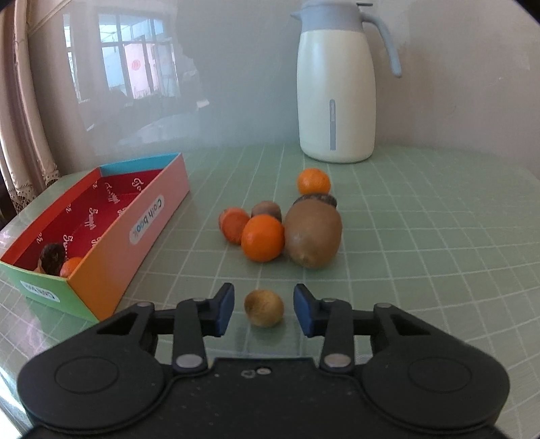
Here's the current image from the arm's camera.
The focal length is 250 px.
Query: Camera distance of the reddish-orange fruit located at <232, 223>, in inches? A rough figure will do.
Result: Roughly 9 in.
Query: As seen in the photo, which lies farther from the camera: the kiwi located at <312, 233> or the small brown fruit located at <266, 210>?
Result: It would be the small brown fruit.
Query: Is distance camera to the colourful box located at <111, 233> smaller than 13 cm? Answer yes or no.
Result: no
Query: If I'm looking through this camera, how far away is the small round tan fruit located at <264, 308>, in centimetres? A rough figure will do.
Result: Looks like 15 cm.
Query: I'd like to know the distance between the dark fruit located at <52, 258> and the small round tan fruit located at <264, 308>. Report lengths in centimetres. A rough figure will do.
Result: Roughly 24 cm in a straight line.
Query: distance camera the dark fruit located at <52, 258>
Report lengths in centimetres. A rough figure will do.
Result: The dark fruit located at <52, 258> sits about 20 cm away.
